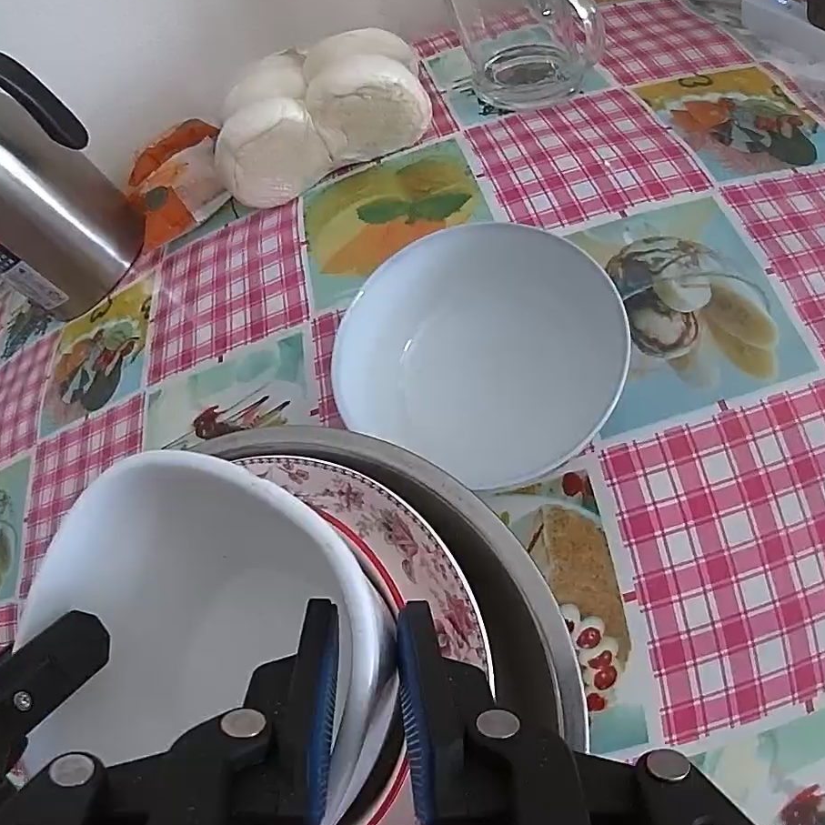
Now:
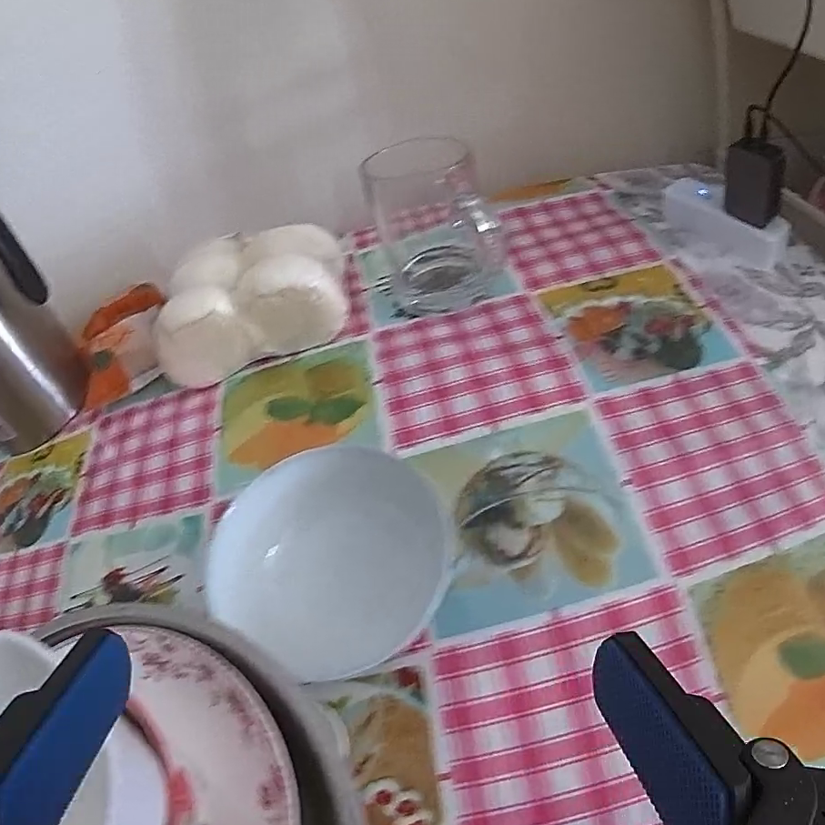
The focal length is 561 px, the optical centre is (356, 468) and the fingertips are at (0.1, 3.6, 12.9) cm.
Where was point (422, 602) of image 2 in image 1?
[605, 389]
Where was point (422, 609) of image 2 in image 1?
[607, 398]
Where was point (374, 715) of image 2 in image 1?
[542, 531]
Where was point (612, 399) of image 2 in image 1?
[737, 188]
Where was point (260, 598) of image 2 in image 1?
[399, 403]
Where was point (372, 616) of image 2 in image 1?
[536, 411]
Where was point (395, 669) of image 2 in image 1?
[558, 475]
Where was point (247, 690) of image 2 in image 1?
[406, 513]
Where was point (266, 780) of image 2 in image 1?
[442, 618]
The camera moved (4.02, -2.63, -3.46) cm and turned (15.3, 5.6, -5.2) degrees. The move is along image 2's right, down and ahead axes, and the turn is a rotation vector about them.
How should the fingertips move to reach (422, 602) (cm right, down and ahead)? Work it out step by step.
Match in image 1: (605, 389)
Lens distortion: too large to triangulate
Depth ≈ 22.2 cm
Right of the camera = (x - centre x) · depth / focal length = (422 - 356) · 22.2 / 561 = 2.6 cm
Down from the camera = (y - centre y) · depth / focal length = (602 - 468) · 22.2 / 561 = 5.3 cm
Offset = (right, down, depth) - fingertips = (2.6, 5.3, 22.2) - (0.1, 3.6, 12.9) = (2.5, 1.7, 9.3) cm
Would the fingertips close on that exact spot? no
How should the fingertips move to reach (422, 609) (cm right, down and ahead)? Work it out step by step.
Match in image 1: (607, 398)
Lens distortion: too large to triangulate
Depth ≈ 21.8 cm
Right of the camera = (x - centre x) · depth / focal length = (422 - 356) · 21.8 / 561 = 2.6 cm
Down from the camera = (y - centre y) · depth / focal length = (609 - 468) · 21.8 / 561 = 5.5 cm
Offset = (right, down, depth) - fingertips = (2.6, 5.5, 21.8) - (0.1, 3.6, 12.9) = (2.5, 1.9, 8.9) cm
Would the fingertips close on that exact spot? no
